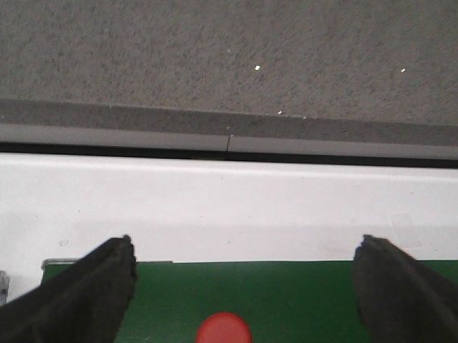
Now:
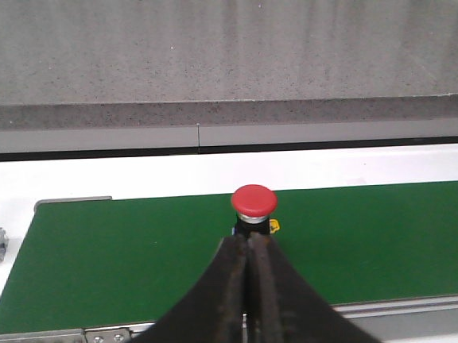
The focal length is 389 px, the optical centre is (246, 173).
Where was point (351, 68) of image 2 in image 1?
[418, 72]
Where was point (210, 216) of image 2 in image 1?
[251, 293]
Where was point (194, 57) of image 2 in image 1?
[230, 33]
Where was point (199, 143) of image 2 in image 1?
[227, 148]
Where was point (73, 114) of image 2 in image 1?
[82, 115]
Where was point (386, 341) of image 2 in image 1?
out of view
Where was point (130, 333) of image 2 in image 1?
out of view
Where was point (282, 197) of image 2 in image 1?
[334, 268]
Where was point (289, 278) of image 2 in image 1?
on the gripper
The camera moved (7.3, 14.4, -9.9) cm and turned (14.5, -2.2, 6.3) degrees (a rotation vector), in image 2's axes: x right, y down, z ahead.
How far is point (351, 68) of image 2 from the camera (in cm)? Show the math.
Match in image 1: (418, 72)
Lens distortion: small
With the camera's turn undone = (418, 72) rotated by (-14.5, 2.2, -6.3) degrees = (423, 153)
Shift in y = 153 - 68 = 85 px
Pixels from centre = 153 - 173 = -20 px
Depth = (focal length · move down - pixels from centre · move ahead) / shift = (389 · 14.4 - (-20) · (-9.9)) / 85 = (5601.6 - 198) / 85 = 5403.6 / 85 = 63.6 cm
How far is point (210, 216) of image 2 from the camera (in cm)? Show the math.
Match in image 1: (251, 293)
Lens distortion: small
With the camera's turn undone = (251, 293) rotated by (-14.5, 2.2, -6.3) degrees = (288, 411)
Shift in y = 411 - 216 = 195 px
Pixels from centre = 411 - 173 = 238 px
Depth = (focal length · move down - pixels from centre · move ahead) / shift = (389 · 14.4 - 238 · (-9.9)) / 195 = (5601.6 - (-2356.2)) / 195 = 7957.8 / 195 = 40.8 cm
